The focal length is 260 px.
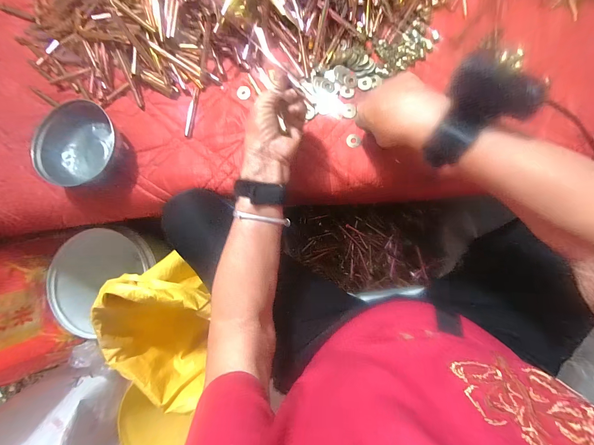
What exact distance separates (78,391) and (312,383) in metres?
0.791

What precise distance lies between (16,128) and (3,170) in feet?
0.312

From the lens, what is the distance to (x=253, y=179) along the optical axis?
1.043 feet

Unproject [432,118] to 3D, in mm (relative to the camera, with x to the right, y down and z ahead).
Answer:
(131, -100, 252)

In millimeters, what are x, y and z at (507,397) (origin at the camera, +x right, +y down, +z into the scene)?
(176, 147, 219)

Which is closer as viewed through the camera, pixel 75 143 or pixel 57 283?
pixel 75 143

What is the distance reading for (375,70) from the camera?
420 millimetres

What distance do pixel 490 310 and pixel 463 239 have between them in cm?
21.2

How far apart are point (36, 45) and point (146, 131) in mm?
311

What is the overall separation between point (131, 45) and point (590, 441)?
707 millimetres

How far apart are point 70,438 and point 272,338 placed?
0.713 m

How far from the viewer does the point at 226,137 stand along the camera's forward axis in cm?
44.6

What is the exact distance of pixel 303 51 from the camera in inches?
16.94

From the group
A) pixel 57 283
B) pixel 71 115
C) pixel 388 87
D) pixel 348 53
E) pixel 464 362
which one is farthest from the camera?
pixel 57 283

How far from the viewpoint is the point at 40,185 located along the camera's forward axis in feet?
1.569

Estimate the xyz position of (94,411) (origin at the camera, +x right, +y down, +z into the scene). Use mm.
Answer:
(-551, 516, 714)

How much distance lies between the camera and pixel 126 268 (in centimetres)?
87.2

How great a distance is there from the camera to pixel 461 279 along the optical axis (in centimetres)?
69.1

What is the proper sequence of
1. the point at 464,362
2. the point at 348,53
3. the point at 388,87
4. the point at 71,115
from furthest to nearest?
the point at 71,115 > the point at 348,53 > the point at 388,87 > the point at 464,362

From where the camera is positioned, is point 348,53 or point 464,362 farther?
point 348,53

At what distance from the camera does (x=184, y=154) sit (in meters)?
0.448

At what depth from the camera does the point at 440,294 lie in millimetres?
730

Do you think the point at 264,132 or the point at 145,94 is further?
the point at 145,94
